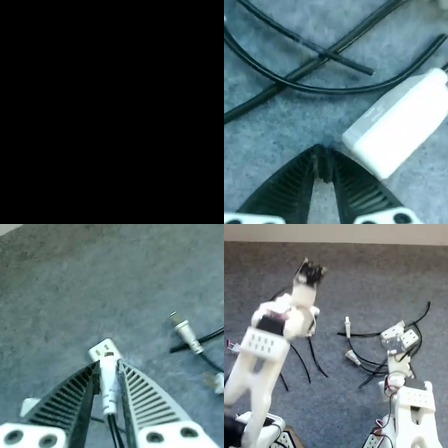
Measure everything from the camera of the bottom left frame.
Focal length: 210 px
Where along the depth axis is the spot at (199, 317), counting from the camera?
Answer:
0.255 m.
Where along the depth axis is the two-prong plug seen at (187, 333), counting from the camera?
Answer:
0.238 m.
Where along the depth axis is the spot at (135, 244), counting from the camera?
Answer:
0.294 m.
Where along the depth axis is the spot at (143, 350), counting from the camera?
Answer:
0.256 m.
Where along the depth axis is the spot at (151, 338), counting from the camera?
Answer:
0.258 m.
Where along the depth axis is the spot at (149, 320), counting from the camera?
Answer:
0.264 m.
